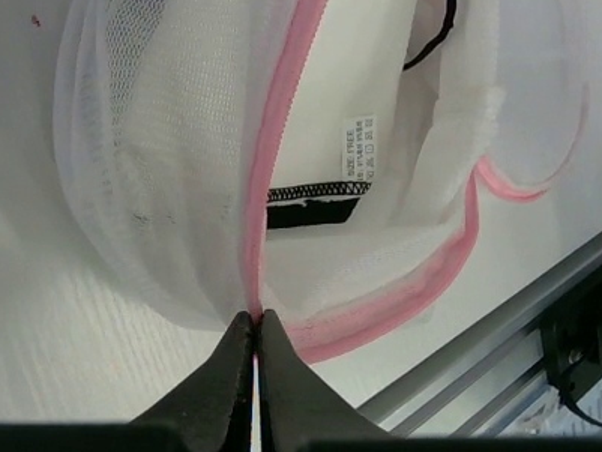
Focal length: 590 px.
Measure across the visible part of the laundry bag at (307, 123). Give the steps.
True size ≈ 16.1 cm
Endpoints: (54, 123), (497, 123)
Size in pixels = 497 − 54 = 443 px
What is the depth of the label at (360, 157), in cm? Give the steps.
True size ≈ 2.5 cm
Endpoints: (360, 117), (360, 180)
Size in pixels = 180 − 117 = 63 px
Distance = focal length × true size ÷ size in pixels = 590 × 2.5 ÷ 63 = 23.4 cm
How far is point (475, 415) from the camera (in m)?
0.346
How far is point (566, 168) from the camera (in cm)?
36.5
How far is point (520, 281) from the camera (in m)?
0.356
